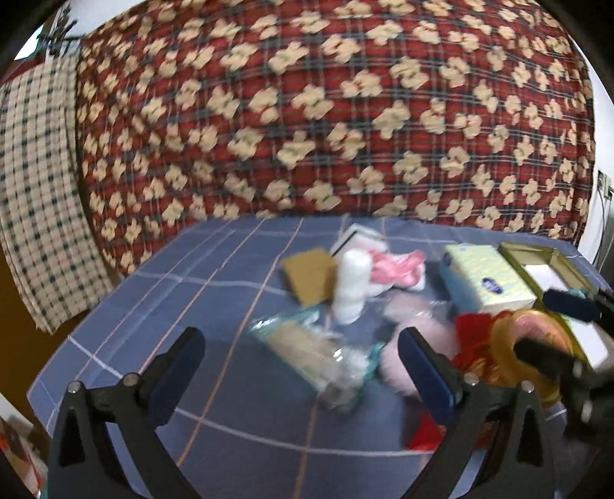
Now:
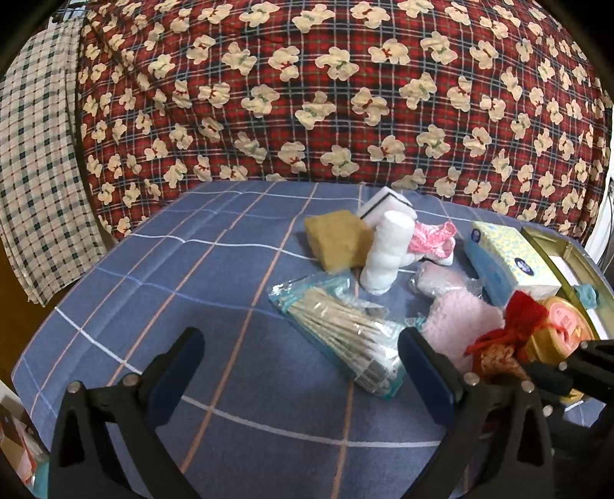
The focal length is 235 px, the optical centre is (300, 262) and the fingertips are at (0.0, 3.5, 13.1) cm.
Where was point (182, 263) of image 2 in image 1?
[179, 300]
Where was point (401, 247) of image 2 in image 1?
[361, 283]
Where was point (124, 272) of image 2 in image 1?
[130, 308]
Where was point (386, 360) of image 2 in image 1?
[342, 381]
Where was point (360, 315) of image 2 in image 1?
[322, 343]
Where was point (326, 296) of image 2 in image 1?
[297, 327]
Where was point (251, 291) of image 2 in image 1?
[236, 324]
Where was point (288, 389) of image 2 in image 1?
[263, 405]
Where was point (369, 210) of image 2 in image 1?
[340, 247]
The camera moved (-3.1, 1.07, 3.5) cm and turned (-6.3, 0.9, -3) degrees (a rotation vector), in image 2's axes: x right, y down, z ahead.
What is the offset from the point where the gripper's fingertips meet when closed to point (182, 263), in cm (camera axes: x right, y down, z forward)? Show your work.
Match in image 1: (179, 300)
Lens distortion: too large to triangulate
Estimated depth ≈ 25.3 cm
Right of the camera ≈ -14.0 cm
Down from the camera ≈ 0.2 cm
From the fingertips = (right, down, depth) − fingertips = (-14.0, 0.2, 25.3) − (0.0, 3.5, 13.1) = (-14.0, -3.3, 12.2) cm
Between the fingers? no
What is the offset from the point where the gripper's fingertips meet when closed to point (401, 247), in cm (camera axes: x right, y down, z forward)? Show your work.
Match in image 1: (361, 283)
Lens distortion: too large to triangulate
Estimated depth ≈ 18.6 cm
Right of the camera ≈ 8.5 cm
Down from the camera ≈ -1.3 cm
From the fingertips = (right, down, depth) − fingertips = (8.5, -1.3, 18.6) − (0.0, 3.5, 13.1) = (8.5, -4.8, 5.5) cm
Between the fingers? no
